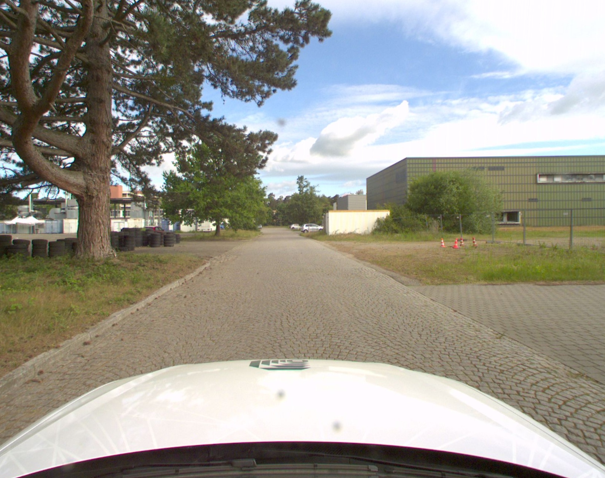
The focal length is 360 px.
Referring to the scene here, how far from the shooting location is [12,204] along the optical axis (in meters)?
14.2

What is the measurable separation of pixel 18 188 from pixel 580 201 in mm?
63211

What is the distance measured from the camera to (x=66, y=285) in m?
7.39

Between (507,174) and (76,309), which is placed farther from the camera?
(507,174)

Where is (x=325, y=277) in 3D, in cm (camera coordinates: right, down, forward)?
(60, 106, 1016)

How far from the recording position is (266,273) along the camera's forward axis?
36.6 ft

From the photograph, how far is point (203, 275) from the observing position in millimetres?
11060

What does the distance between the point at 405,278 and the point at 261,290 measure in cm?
424

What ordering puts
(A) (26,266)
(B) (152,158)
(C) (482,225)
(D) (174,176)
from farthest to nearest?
(D) (174,176) > (C) (482,225) > (B) (152,158) > (A) (26,266)

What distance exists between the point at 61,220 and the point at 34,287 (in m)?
73.6

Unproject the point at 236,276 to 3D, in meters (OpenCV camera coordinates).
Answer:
(-2.01, 1.09, 10.61)

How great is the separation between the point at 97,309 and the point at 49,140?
22.6 feet

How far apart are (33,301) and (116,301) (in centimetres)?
133

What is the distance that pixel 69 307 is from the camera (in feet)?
17.7

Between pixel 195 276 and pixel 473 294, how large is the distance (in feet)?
24.8

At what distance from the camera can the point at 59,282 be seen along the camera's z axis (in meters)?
7.80

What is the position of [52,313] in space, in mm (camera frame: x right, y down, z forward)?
(-3692, 1079, 5052)

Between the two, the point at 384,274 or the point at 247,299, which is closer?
the point at 247,299

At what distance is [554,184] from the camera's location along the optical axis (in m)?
52.3

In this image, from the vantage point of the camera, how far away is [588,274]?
9.71 metres

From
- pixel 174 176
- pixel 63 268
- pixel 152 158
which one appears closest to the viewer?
pixel 63 268

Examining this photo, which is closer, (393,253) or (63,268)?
(63,268)

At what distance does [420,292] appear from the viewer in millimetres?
8246
